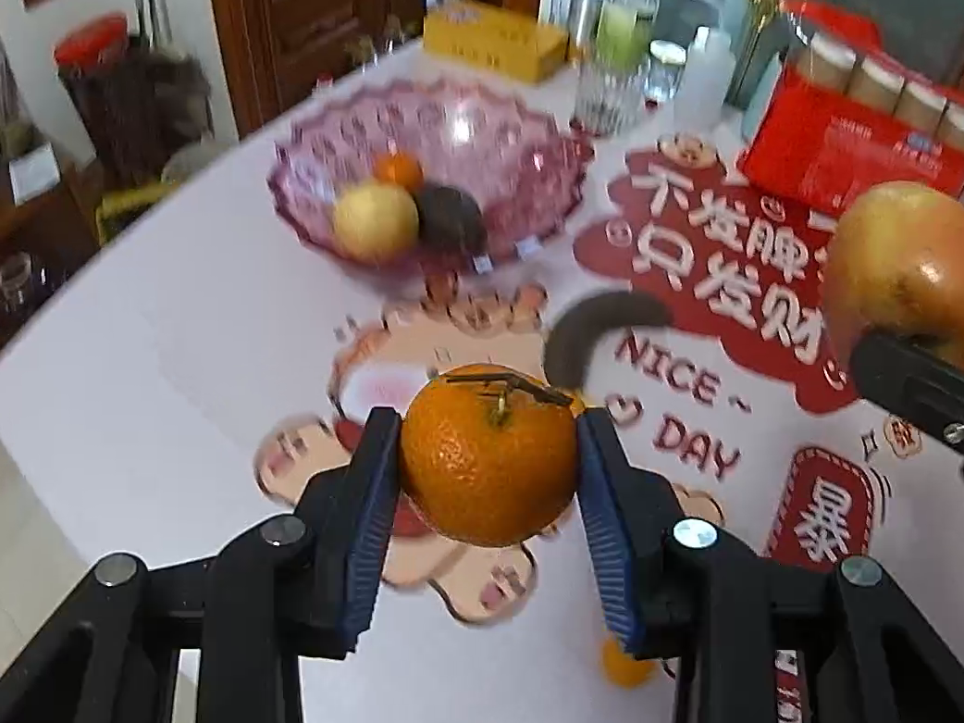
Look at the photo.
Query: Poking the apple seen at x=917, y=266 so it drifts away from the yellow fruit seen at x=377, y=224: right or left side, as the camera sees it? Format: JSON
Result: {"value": "left"}
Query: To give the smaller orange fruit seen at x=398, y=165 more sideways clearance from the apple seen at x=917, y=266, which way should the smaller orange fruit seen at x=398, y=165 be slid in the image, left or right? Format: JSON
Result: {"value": "left"}
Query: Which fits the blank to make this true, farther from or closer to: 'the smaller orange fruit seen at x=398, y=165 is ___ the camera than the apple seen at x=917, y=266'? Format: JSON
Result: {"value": "farther from"}
